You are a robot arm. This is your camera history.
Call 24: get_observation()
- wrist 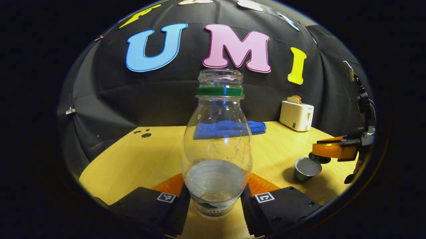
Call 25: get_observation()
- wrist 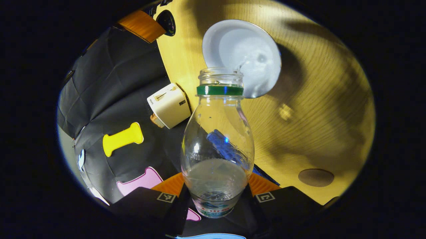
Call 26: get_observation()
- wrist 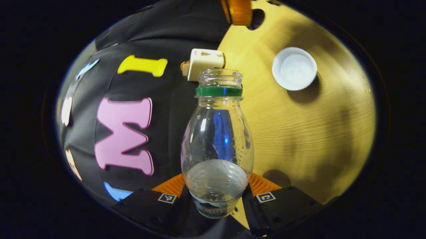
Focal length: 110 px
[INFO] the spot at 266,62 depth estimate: 0.227 metres
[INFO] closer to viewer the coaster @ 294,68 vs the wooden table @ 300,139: The coaster
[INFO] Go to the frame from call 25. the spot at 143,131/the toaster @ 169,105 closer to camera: The toaster @ 169,105
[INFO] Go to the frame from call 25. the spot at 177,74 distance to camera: 0.388 metres
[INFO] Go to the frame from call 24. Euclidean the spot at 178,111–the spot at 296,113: 0.649 metres
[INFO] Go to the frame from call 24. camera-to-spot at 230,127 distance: 0.069 metres
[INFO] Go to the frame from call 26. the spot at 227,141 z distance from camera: 0.071 metres
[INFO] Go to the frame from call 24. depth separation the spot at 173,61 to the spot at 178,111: 0.144 metres
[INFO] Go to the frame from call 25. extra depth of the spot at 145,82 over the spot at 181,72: 0.285 metres
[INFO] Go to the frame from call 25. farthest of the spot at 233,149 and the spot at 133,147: The spot at 133,147
